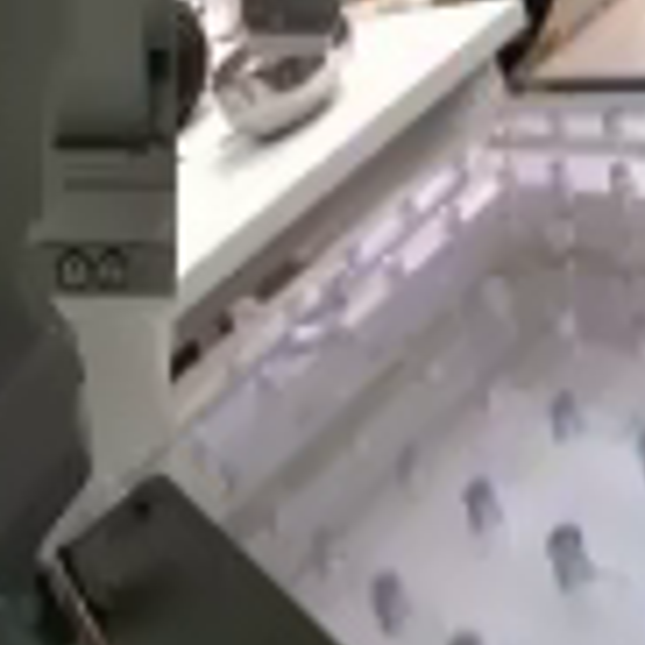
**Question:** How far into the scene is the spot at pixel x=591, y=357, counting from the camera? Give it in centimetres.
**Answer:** 22.1 cm

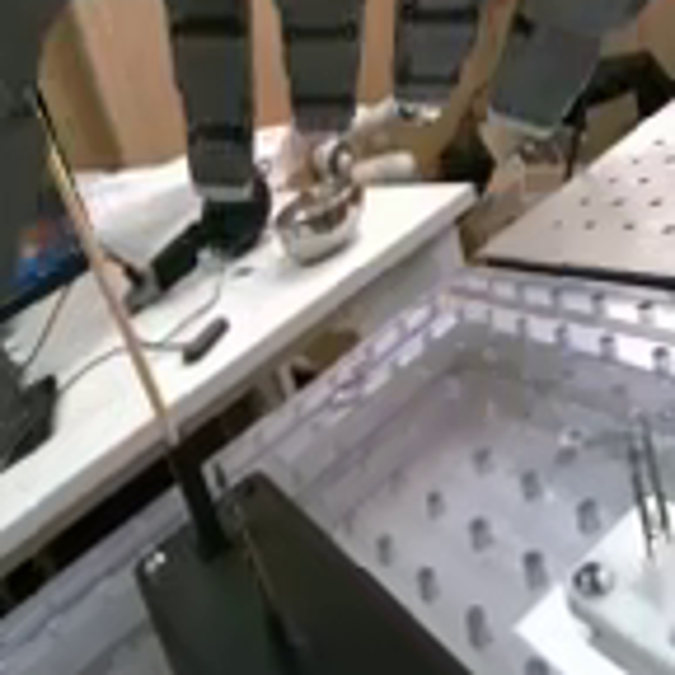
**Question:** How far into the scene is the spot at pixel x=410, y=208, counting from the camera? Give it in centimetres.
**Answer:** 78.5 cm

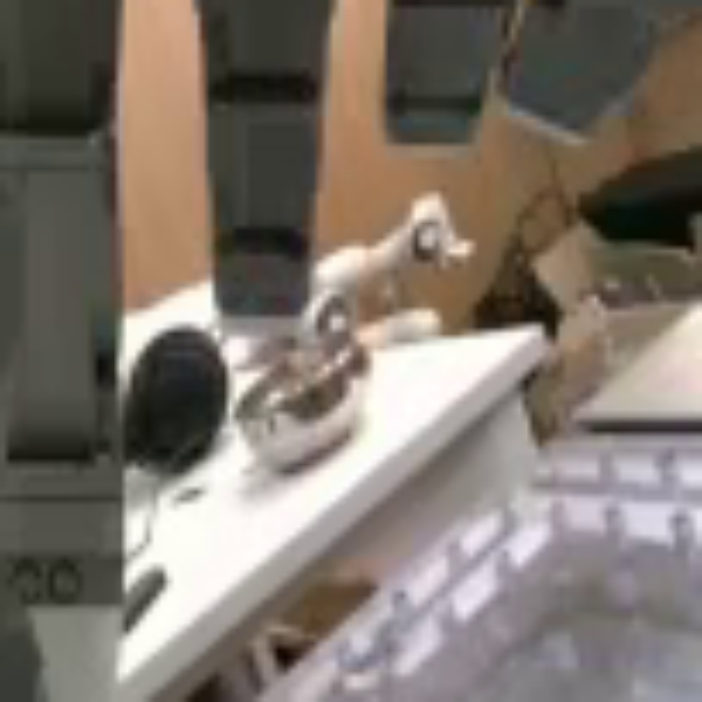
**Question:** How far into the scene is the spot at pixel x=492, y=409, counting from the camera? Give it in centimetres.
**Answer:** 70.5 cm

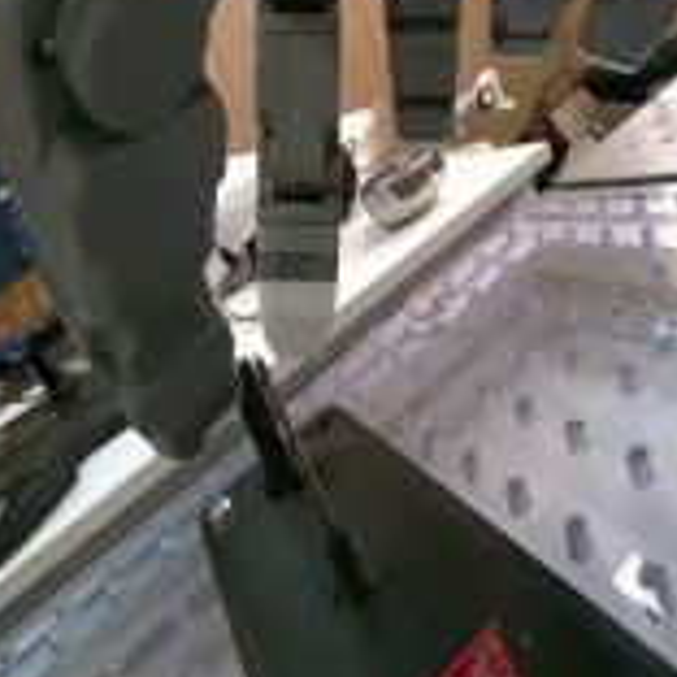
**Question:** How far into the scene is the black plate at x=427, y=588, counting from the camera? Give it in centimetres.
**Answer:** 15.3 cm

